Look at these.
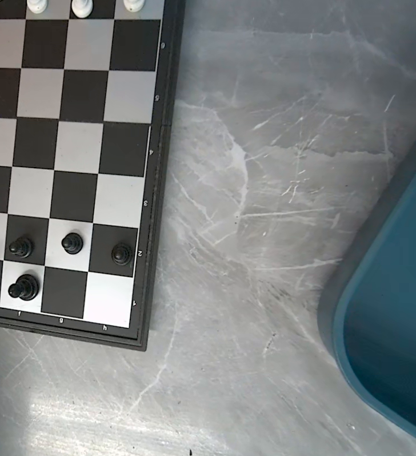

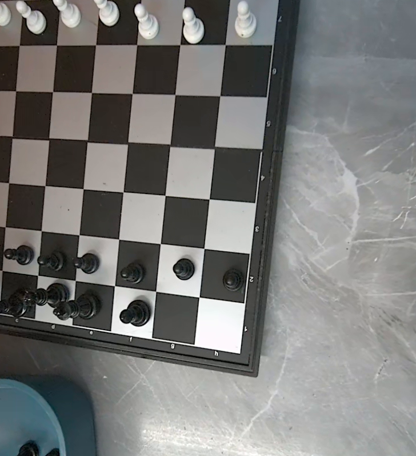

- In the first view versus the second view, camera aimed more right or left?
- right
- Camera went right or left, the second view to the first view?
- right
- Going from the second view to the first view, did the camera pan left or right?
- right
